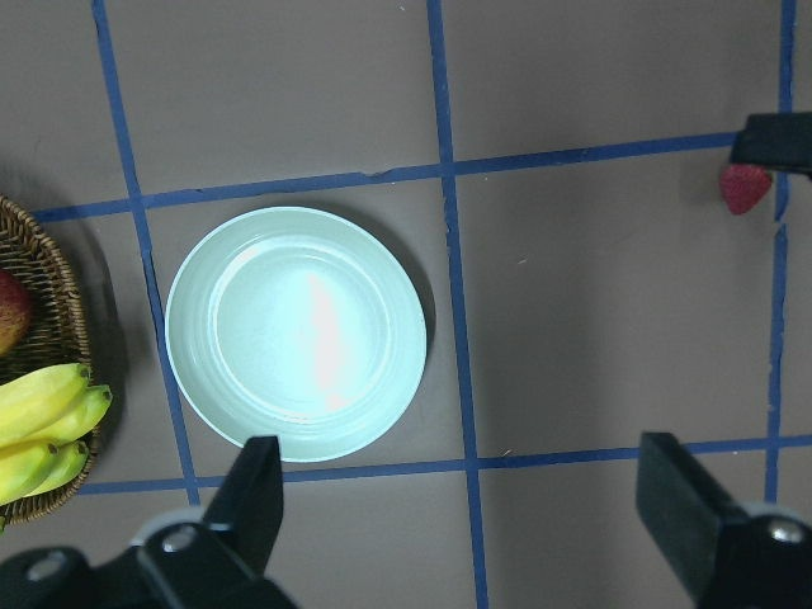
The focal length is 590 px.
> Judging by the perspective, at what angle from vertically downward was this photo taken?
13°
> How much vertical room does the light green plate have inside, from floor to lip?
1.8 cm
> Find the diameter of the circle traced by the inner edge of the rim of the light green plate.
18.5 cm
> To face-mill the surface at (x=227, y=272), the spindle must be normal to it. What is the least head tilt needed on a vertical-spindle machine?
18°
